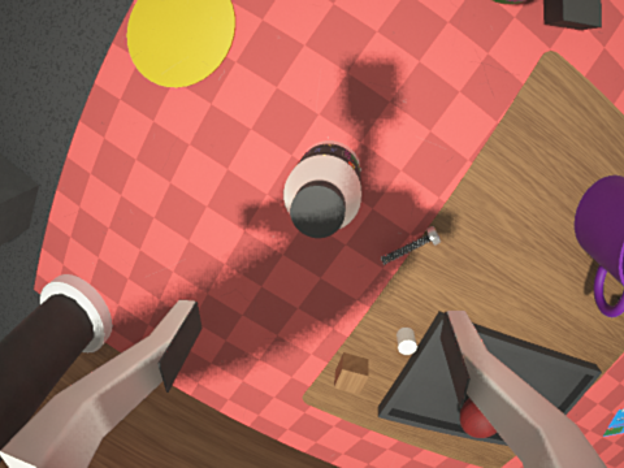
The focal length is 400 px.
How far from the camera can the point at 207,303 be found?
0.37 meters

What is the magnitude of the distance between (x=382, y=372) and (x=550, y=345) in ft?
0.58

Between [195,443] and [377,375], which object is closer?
[377,375]

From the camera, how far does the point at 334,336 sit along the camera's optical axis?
0.37 meters

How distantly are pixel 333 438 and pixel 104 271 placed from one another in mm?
311

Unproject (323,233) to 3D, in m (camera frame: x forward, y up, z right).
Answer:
(0.222, 0.000, 0.006)

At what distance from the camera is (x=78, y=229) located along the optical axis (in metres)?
0.36

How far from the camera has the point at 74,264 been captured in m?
0.37

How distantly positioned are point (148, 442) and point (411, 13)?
1.791 feet

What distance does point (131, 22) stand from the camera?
276 millimetres

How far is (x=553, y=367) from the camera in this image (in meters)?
0.36

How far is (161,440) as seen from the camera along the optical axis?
459mm

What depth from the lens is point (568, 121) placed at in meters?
0.27

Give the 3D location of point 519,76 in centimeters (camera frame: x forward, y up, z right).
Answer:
(26.5, 12.2, 15.7)

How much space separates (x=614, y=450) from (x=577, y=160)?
459 mm

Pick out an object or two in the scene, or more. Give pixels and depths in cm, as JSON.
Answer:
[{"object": "ball", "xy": [475, 421], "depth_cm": 34.1}, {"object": "cube", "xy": [351, 373], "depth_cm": 35.2}, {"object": "bottle", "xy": [324, 189], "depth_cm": 21.2}, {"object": "cap", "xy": [406, 341], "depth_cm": 33.9}, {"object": "coaster", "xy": [180, 39], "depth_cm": 27.9}, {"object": "bolt", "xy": [412, 246], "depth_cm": 31.5}]
